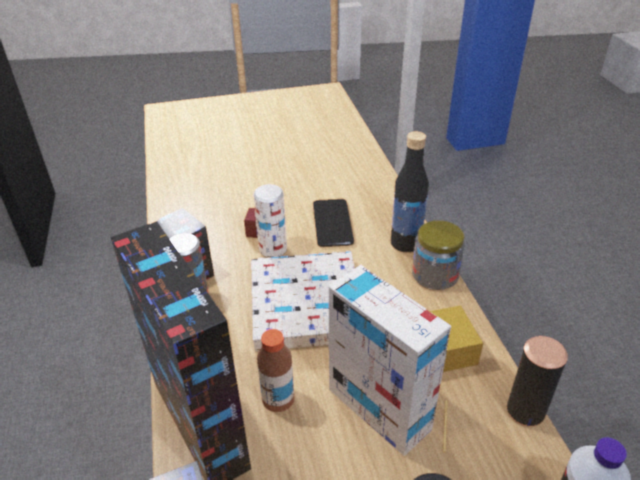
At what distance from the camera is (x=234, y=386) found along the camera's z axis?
2.196 ft

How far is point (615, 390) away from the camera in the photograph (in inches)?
73.00

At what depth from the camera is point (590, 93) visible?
3456mm

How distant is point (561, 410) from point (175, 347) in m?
1.551

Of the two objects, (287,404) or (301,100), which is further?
(301,100)

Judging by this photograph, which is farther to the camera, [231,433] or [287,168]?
[287,168]

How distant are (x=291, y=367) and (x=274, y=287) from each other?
21.9 centimetres

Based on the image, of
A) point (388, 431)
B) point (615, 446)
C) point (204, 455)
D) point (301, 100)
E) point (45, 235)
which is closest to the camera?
point (615, 446)

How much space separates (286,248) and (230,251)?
0.107 meters

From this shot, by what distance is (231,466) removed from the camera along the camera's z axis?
0.754m

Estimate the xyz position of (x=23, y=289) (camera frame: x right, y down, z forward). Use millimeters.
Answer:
(-1116, 186, 2244)

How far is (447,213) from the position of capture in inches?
101.45

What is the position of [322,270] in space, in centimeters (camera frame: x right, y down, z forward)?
(0.4, 5.3, 104.3)

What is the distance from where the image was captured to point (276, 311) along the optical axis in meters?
0.967

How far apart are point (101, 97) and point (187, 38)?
2.609ft

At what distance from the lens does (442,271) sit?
1007 millimetres

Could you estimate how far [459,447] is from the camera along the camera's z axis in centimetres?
80.5
